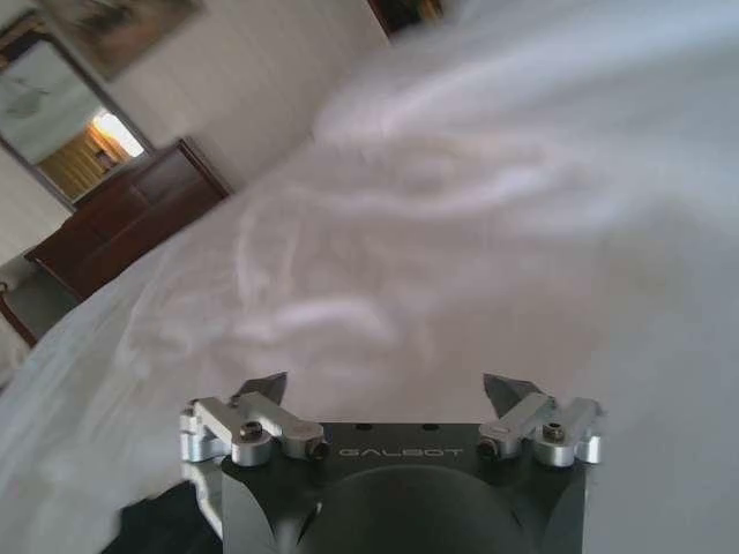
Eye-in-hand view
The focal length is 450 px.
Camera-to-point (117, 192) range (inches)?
around 104.7 inches
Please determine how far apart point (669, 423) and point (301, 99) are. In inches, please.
around 131.0 inches
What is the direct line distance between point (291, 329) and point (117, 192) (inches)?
around 105.0 inches
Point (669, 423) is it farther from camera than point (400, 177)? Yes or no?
no
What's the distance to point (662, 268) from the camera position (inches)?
around 10.1 inches
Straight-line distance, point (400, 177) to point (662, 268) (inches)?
around 17.1 inches
